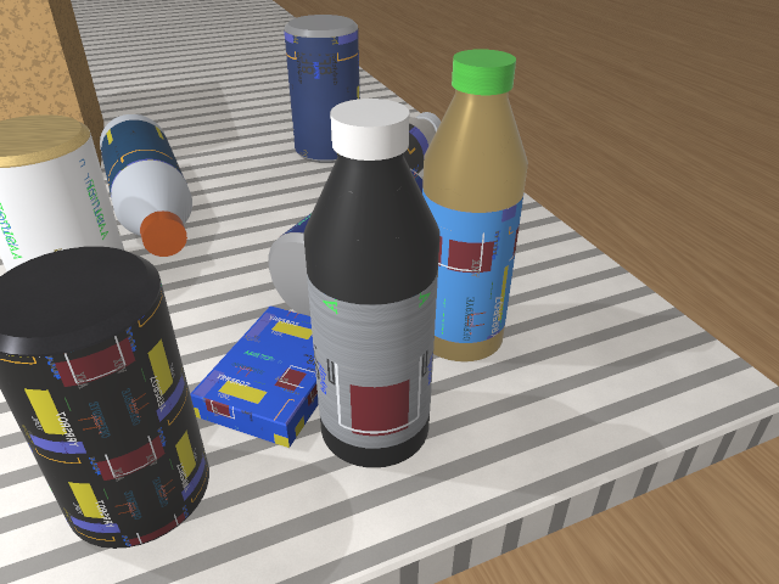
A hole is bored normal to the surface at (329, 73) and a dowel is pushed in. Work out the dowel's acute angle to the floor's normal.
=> ~90 degrees
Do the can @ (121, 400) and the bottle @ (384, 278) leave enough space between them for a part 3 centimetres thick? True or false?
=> true
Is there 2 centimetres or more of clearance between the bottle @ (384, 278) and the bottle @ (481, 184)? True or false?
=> true
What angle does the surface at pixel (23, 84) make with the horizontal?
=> ~90 degrees
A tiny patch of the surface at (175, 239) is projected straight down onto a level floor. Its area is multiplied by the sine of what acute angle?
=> ~0 degrees
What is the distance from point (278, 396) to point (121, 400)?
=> ~11 centimetres
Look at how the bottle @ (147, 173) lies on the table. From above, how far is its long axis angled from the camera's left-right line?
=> ~65 degrees
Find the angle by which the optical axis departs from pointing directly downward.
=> ~54 degrees
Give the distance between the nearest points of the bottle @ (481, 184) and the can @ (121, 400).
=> ~14 centimetres
